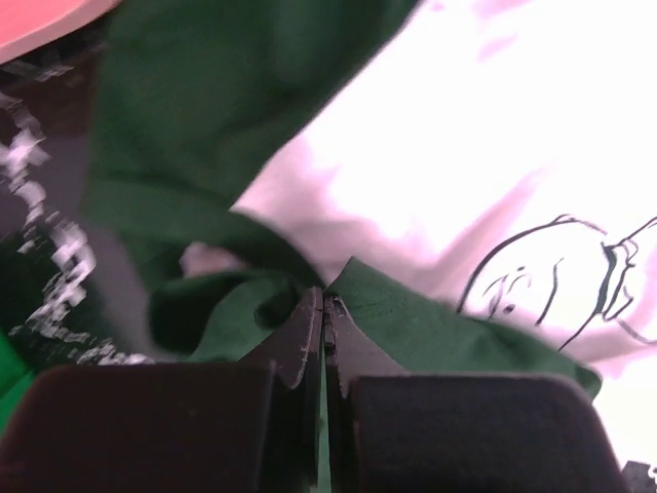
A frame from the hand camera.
Between the point at 263,173 and the point at 587,367, what's closest to the camera?

point at 263,173

How far back from the lens is the point at 389,273? I need it in centimetres.

20

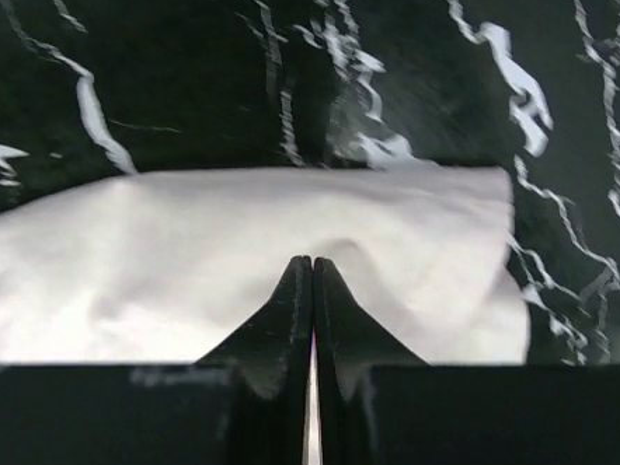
Between the point at 310,315 and the point at 124,189, what's closest to the camera?

point at 310,315

How far back from the lens is the point at 103,303? I need it in centimetres.

20

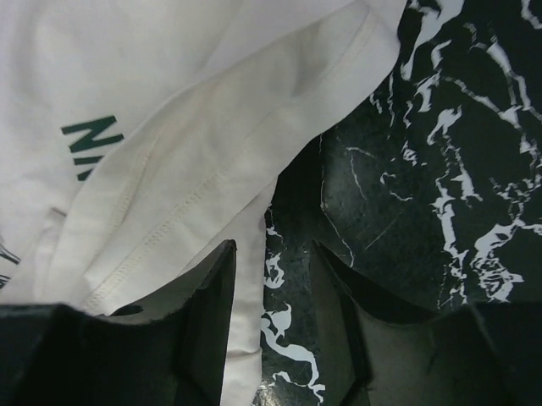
How far back from the lens is the point at 233,66? I need it in centimetres.

16

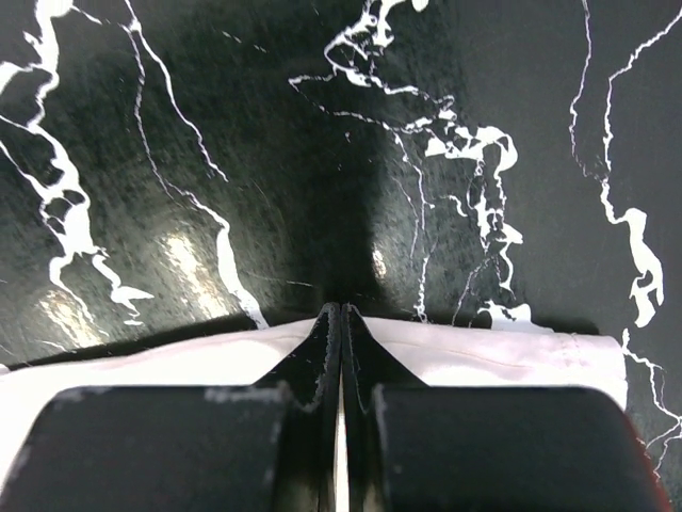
How far back from the lens is the point at 320,206? I need it in centimetres.

14

